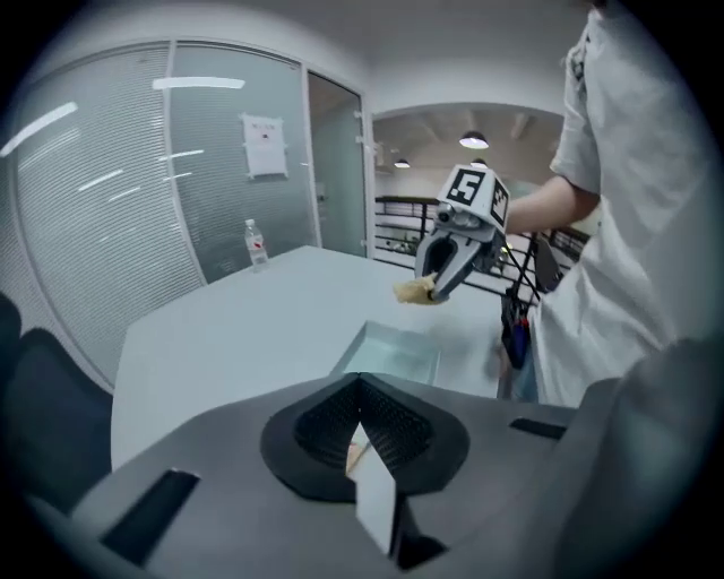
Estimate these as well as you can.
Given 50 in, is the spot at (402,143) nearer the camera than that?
no

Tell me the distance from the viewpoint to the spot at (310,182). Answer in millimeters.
1373

